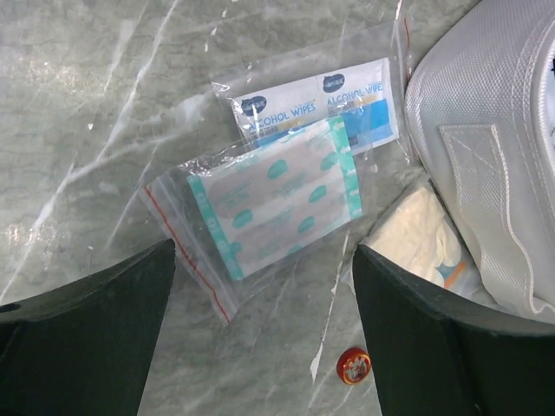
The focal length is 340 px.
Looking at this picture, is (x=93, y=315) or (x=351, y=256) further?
(x=351, y=256)

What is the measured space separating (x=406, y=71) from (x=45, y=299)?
0.226 metres

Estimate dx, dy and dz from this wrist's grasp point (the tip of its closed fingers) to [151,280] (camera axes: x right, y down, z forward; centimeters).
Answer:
(-3.9, 0.8, -2.7)

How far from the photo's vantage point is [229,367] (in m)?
0.207

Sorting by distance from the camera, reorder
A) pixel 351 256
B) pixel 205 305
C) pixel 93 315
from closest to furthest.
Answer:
pixel 93 315 < pixel 205 305 < pixel 351 256

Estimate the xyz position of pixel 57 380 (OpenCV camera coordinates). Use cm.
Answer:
(-4.6, 3.6, 7.1)

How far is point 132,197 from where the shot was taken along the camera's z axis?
0.549 ft

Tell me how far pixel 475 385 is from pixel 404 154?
0.191 m

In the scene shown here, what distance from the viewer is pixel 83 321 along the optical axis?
80mm

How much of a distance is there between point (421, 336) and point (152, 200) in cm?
13.8

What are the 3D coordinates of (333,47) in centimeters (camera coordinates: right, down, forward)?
(3.3, -9.4, 19.5)

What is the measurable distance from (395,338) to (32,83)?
171 millimetres

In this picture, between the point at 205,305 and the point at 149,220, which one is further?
the point at 205,305

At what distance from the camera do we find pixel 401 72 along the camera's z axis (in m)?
0.217

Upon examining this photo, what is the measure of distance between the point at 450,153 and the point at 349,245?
0.085m

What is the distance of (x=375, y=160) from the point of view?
0.221 meters

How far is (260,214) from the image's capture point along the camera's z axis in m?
0.182

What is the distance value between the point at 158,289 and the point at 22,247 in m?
0.075

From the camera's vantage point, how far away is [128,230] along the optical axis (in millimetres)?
170

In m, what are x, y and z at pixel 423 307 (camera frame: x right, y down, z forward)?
(0.035, 0.023, 0.080)

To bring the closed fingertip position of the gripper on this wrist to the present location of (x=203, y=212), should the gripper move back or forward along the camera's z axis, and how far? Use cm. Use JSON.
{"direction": "forward", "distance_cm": 2.2}

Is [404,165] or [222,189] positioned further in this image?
[404,165]

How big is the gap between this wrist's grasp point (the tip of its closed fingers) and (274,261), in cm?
5.0

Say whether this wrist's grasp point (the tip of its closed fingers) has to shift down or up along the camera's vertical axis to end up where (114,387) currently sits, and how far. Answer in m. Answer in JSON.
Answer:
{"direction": "down", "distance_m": 0.033}

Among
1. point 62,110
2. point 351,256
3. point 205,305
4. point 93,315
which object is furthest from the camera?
point 351,256

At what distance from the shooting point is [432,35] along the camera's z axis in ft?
0.727

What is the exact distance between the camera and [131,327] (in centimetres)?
10.6
